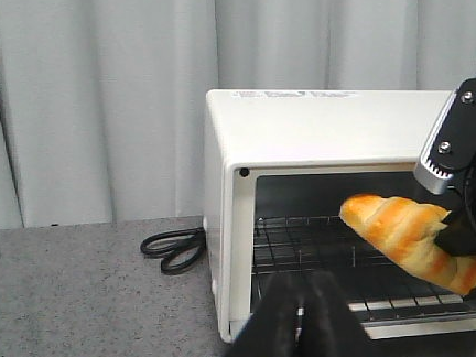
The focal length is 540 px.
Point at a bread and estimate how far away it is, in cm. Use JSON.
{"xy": [401, 226], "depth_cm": 45.2}
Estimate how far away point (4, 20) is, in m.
0.59
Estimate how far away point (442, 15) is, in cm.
73.5
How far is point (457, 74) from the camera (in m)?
0.78
